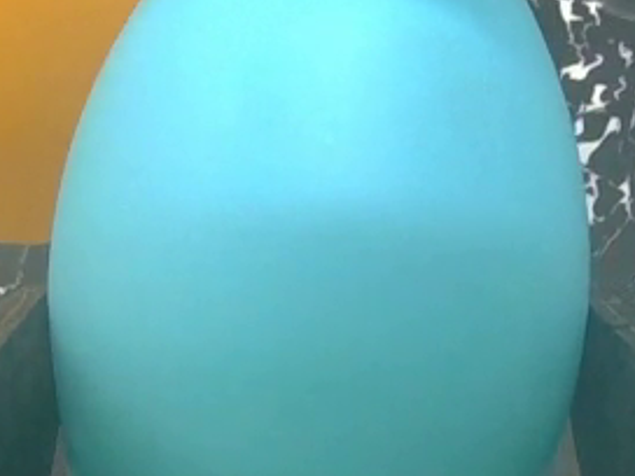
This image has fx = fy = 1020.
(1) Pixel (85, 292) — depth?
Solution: 11.9 cm.
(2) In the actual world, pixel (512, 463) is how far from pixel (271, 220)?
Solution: 4.3 cm.
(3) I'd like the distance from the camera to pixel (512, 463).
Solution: 12.0 cm.
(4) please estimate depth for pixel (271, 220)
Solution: 10.3 cm.
